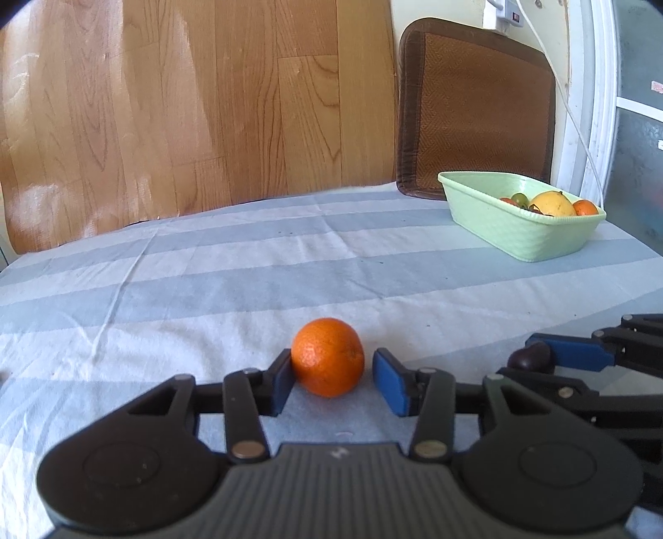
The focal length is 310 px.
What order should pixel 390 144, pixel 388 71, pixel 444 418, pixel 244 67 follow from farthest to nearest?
1. pixel 390 144
2. pixel 388 71
3. pixel 244 67
4. pixel 444 418

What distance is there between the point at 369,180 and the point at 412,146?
3.72 inches

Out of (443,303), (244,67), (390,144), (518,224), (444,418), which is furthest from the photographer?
(390,144)

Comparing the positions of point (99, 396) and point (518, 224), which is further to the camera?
point (518, 224)

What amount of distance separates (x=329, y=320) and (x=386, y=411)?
5.3cm

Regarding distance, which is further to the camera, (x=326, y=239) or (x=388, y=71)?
(x=388, y=71)

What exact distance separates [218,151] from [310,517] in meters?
0.475

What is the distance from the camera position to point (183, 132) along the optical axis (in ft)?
1.252

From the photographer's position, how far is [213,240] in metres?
0.317

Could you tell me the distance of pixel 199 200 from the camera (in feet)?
1.433

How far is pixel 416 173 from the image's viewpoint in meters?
0.492

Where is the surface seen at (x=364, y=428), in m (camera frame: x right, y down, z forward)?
(0.012, 0.068, 0.135)

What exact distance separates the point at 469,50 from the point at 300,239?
42.8 centimetres

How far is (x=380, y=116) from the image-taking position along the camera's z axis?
1.432ft

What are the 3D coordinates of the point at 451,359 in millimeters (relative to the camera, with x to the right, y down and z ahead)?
(66, 43, 169)

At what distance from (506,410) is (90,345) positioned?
25.5 cm

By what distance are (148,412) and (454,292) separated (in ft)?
0.694

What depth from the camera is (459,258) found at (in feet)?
0.881

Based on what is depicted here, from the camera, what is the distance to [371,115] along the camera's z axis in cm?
43.3

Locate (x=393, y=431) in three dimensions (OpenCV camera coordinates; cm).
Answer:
(2.6, 6.9, 13.3)

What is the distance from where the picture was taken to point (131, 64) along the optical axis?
0.963 ft

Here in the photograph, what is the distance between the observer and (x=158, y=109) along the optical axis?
35.0cm

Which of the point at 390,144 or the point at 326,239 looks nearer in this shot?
the point at 326,239
